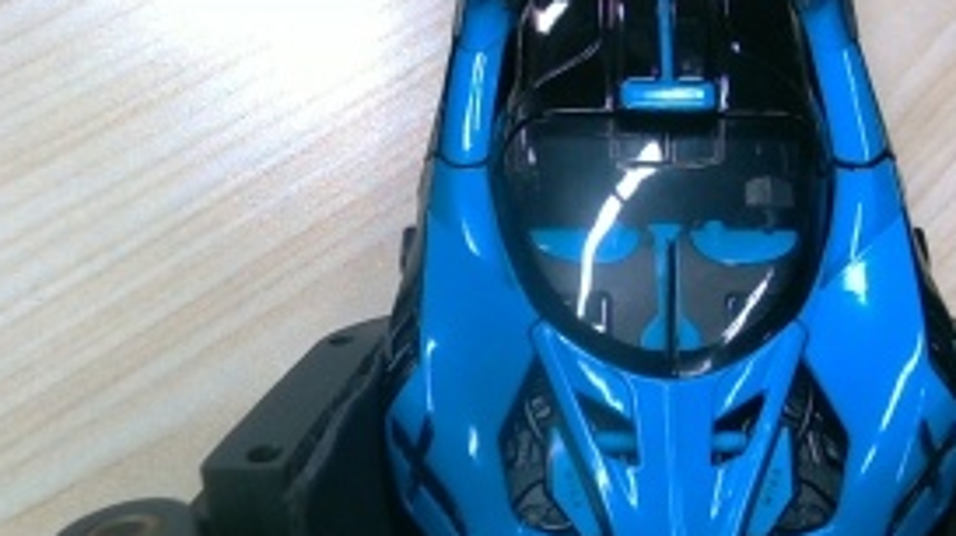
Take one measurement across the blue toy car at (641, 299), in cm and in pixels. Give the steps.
Real size: about 6.0 cm
Edges: (400, 299), (940, 299)
Size in the image = 940 - 400 = 540 px
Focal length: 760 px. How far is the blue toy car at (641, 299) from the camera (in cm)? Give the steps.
Distance = focal length * real size / size in the image = 760 * 6.0 / 540 = 8.4 cm
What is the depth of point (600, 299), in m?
0.083
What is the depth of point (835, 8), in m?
0.104
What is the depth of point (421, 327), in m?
0.082
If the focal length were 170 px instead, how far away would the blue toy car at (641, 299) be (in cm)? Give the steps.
Distance = focal length * real size / size in the image = 170 * 6.0 / 540 = 1.9 cm
